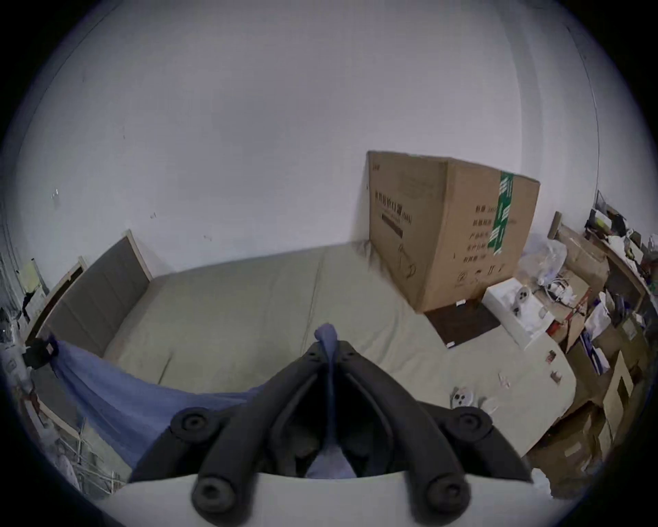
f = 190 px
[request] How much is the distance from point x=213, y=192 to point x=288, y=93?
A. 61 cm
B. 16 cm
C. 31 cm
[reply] A. 61 cm
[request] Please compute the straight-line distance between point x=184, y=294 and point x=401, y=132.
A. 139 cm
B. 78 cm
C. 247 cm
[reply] A. 139 cm
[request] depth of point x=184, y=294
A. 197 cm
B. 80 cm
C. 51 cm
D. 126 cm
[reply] B. 80 cm
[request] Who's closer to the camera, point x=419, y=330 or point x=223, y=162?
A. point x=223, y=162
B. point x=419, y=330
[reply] B. point x=419, y=330
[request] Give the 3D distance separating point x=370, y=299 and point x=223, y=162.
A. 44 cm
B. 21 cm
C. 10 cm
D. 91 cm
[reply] D. 91 cm
